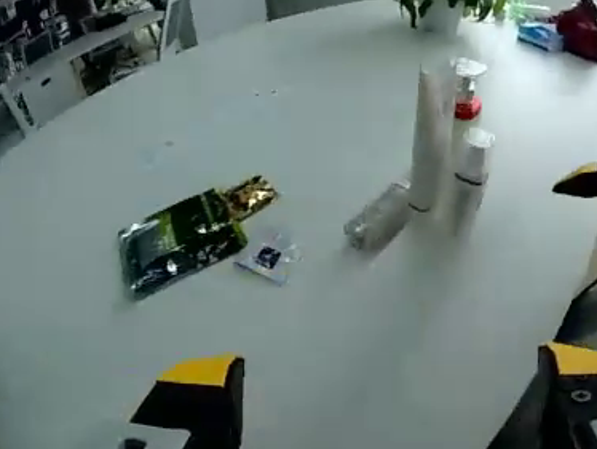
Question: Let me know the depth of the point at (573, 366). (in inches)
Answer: 2.8 in

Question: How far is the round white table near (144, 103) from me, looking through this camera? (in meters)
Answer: 0.718 m

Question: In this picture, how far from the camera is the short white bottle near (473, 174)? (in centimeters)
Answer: 26.4 cm

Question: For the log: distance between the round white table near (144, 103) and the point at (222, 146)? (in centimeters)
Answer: 36.2 cm

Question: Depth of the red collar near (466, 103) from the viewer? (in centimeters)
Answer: 27.2 cm

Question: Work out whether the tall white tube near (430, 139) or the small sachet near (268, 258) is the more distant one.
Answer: the small sachet

